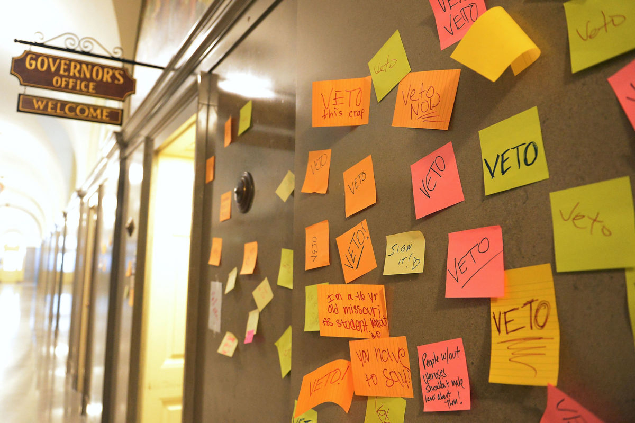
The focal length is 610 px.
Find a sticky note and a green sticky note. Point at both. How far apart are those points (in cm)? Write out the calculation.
Sticky note: pixel (525, 330), depth ≈ 62.1 cm
Green sticky note: pixel (513, 152), depth ≈ 65.2 cm
Gap in the image plane ≈ 18.4 cm
Depth gap = 65.2 - 62.1 = 3.1 cm
Total distance = √(gap in the image plane² + depth gap²) = √(18.4² + 3.1²) = 18.7 cm
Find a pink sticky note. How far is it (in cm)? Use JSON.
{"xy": [436, 181], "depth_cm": 75.1}
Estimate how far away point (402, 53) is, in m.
0.82
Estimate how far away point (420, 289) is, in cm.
76.5
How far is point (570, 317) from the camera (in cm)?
58.7
